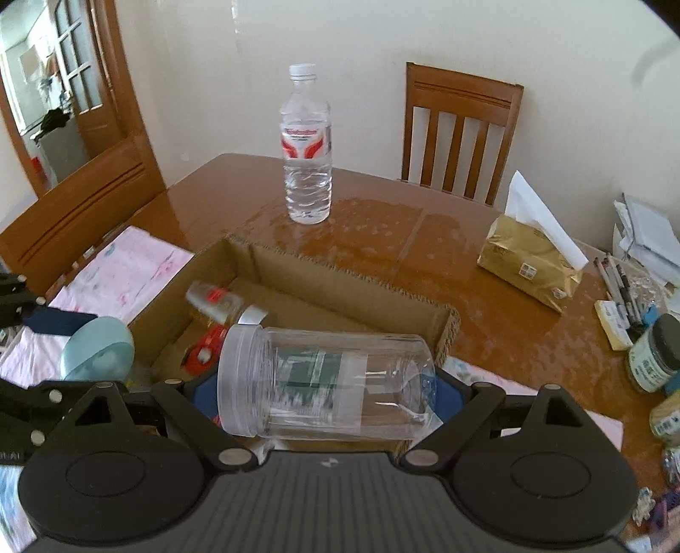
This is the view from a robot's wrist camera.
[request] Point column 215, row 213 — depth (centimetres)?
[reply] 48.5 centimetres.
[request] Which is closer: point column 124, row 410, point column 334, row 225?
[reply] Point column 124, row 410.
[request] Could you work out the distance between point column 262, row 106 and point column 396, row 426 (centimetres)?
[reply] 147.6 centimetres.
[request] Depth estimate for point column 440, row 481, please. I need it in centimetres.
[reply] 4.9 centimetres.
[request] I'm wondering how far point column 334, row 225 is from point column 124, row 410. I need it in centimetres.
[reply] 40.4 centimetres.
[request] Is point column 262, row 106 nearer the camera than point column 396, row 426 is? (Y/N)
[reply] N.
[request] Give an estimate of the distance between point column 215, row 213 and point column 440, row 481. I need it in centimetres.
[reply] 51.0 centimetres.
